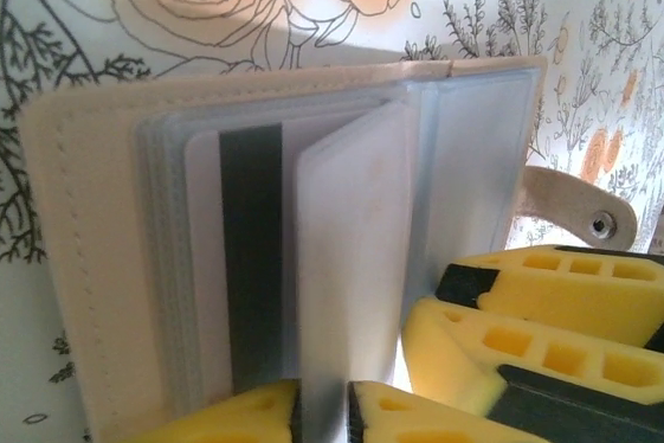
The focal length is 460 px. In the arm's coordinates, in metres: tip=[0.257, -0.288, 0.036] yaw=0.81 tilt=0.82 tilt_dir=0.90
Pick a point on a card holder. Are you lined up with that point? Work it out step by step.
Card holder: at (146, 171)
Where the gripper would land if lowered vertically: (326, 398)
Gap right in the image ≈ -0.024 m
Gap up in the image ≈ 0.051 m
Image right, in the arm's axes = (cos(yaw), sin(yaw)) = (cos(0.81), sin(0.81)) = (0.689, 0.724)
Image up, in the arm's axes = (-sin(yaw), cos(yaw)) = (-0.724, 0.689)
Move = gap right × image right + gap up × image up = -0.024 × (0.689, 0.724) + 0.051 × (-0.724, 0.689) = (-0.053, 0.018) m
New position = tip + move = (0.257, -0.288) + (-0.053, 0.018) = (0.204, -0.270) m
Length of the move = √((-0.053)² + 0.018²) = 0.056 m
Lined up (within 0.02 m)? 0.056 ≥ 0.02, so no
